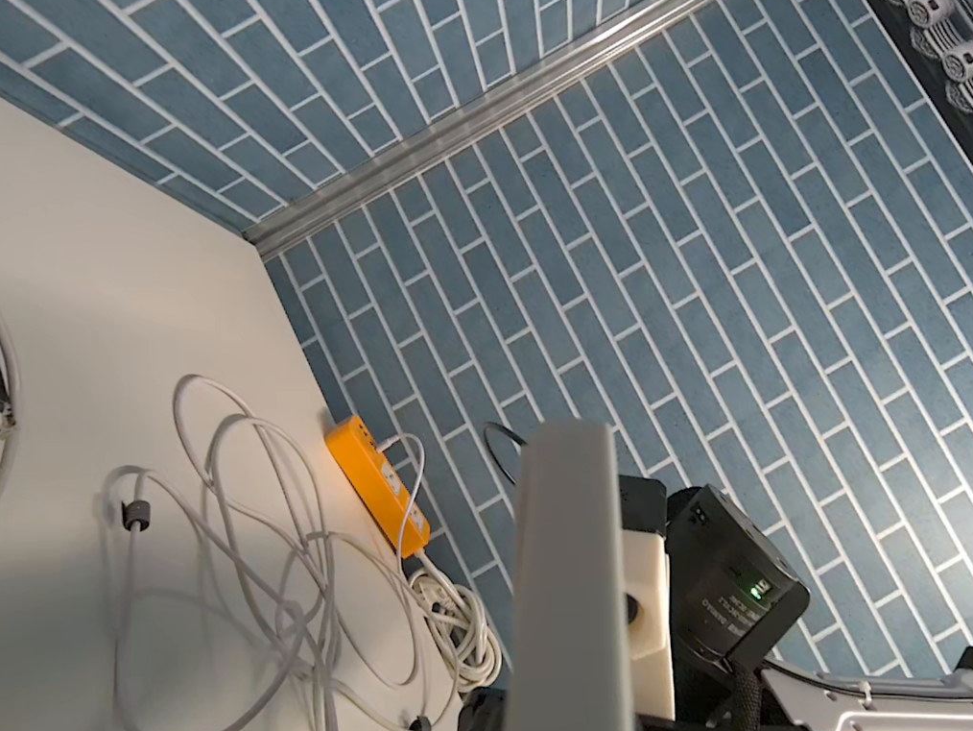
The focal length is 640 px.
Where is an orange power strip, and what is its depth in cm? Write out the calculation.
Position in the image: (374, 479)
Endpoints: (339, 424), (420, 549)
Size in pixels = sqrt((420 - 339)^2 + (549 - 424)^2) = 149 px
Actual size: about 15.9 cm
Distance = focal length * actual size / size in pixels = 640 * 15.9 / 149 = 68.3 cm
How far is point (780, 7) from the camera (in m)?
0.824
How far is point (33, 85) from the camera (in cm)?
47.0
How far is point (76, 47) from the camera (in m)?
0.461
